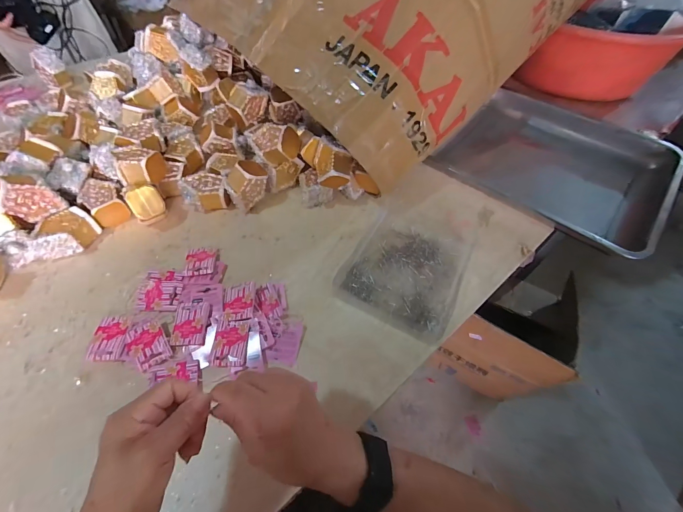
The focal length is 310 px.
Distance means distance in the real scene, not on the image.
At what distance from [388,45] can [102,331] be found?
0.593m

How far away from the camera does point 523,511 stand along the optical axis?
122.7cm

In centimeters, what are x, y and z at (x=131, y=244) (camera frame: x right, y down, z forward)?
(-36.9, -2.0, 54.8)

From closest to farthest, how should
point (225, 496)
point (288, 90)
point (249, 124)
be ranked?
point (225, 496), point (288, 90), point (249, 124)

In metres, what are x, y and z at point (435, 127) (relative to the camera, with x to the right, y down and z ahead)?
(0.161, -0.221, 0.534)

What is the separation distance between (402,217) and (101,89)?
723 millimetres

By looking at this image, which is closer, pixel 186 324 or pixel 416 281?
pixel 186 324

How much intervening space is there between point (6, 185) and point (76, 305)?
202 millimetres

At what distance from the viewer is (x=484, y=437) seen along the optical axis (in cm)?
129.0

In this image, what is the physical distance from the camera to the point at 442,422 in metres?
1.273

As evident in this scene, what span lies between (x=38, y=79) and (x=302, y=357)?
3.560ft

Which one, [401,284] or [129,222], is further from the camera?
[129,222]

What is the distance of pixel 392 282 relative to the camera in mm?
524

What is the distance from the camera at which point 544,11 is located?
0.602 metres

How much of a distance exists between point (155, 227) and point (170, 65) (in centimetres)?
44.0

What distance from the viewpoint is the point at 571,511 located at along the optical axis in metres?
1.266

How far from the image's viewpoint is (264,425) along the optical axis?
232 millimetres

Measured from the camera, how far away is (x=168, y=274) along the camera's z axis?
19.84 inches

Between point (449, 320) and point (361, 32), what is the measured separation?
0.469 m

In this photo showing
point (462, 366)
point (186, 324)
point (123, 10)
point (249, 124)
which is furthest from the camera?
point (123, 10)

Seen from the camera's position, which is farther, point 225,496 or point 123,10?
point 123,10

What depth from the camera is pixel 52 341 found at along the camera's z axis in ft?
1.457

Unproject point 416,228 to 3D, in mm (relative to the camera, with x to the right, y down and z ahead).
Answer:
(144, -52, 599)
